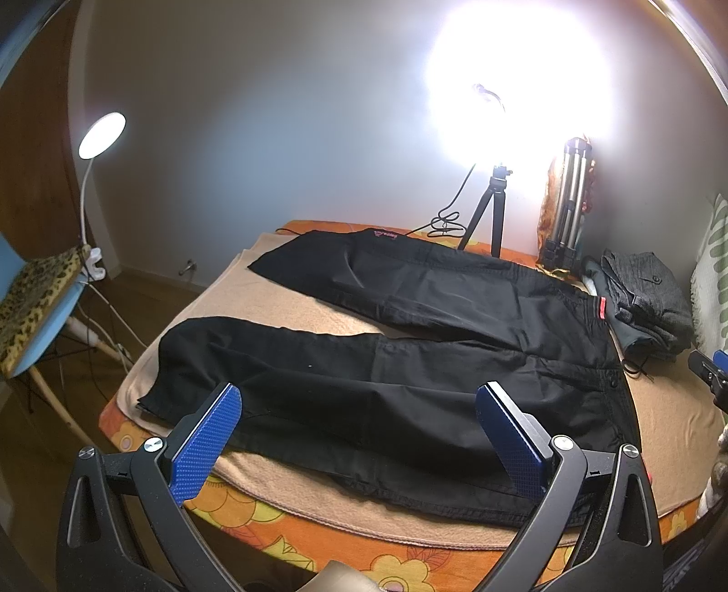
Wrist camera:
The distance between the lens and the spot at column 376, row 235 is five hundred nine millimetres.
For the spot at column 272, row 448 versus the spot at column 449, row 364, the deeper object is the spot at column 449, row 364.
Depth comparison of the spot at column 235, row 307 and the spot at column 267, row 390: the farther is the spot at column 235, row 307.
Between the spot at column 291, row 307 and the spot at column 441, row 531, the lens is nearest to the spot at column 441, row 531.
